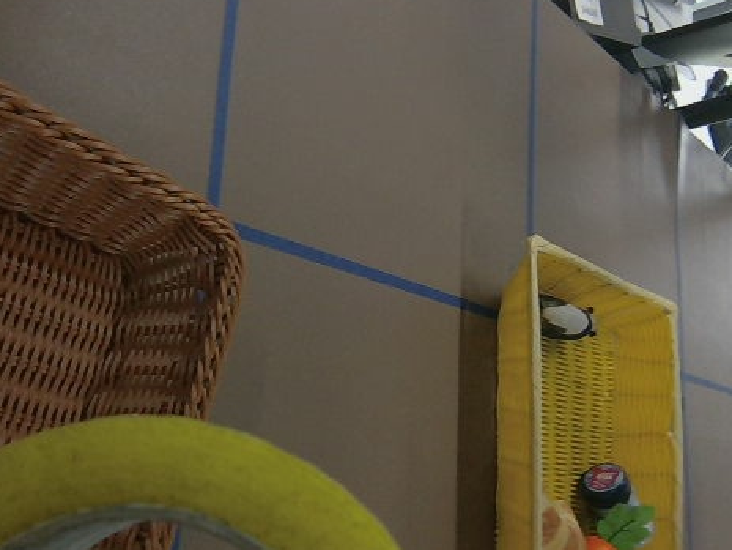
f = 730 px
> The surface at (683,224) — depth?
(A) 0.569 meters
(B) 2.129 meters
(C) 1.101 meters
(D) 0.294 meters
(C) 1.101 meters
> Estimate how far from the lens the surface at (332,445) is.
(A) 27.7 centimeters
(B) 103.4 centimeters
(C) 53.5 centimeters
(C) 53.5 centimeters
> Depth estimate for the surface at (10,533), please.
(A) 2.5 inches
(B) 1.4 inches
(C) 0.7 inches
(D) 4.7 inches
(D) 4.7 inches
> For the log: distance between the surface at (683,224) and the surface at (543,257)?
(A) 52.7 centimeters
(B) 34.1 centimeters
(A) 52.7 centimeters
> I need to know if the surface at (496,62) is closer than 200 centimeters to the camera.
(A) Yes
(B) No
(A) Yes
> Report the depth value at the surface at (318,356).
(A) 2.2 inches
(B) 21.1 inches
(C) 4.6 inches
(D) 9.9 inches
(B) 21.1 inches
